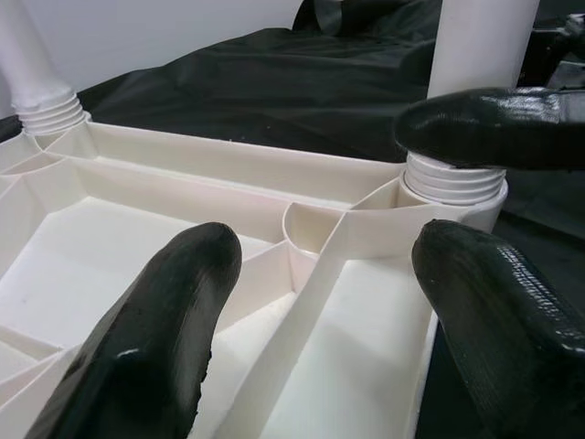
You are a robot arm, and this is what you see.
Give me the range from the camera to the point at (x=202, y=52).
The depth of the point at (x=202, y=52) is 58.2 centimeters.
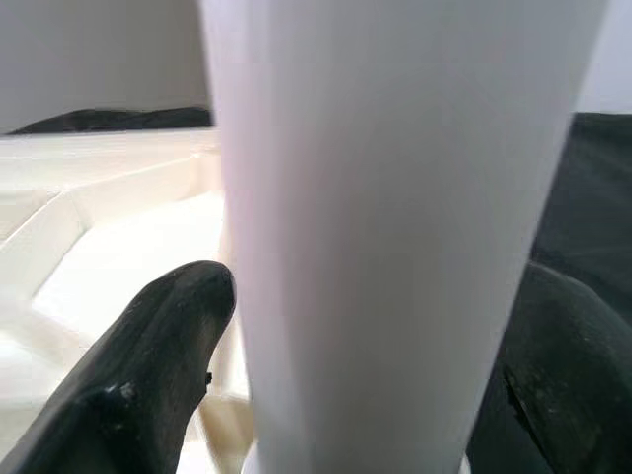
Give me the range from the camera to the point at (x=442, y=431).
The depth of the point at (x=442, y=431) is 6.9 centimeters.
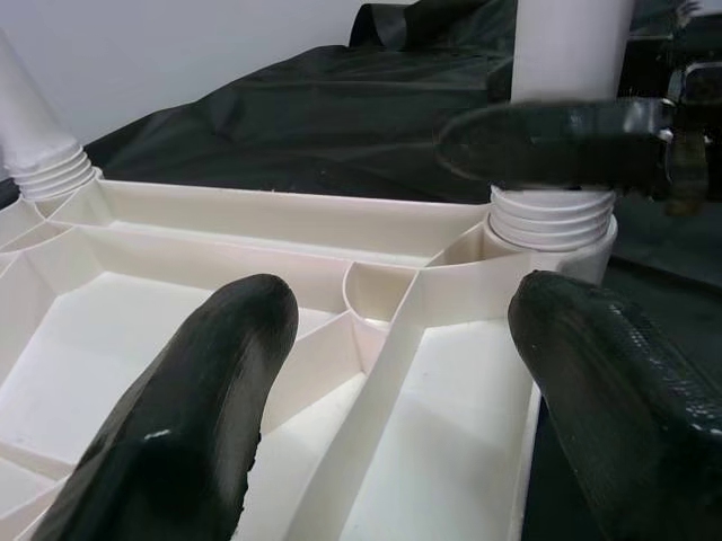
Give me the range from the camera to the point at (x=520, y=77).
The depth of the point at (x=520, y=77) is 16.5 centimeters.
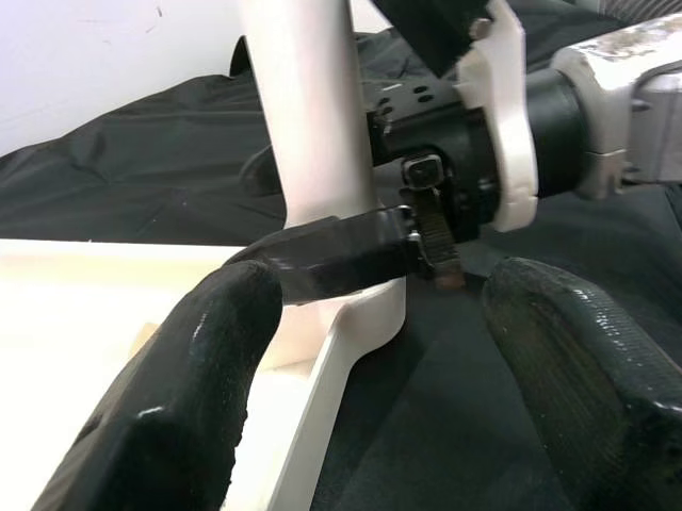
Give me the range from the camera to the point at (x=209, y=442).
The depth of the point at (x=209, y=442) is 6.2 centimeters.
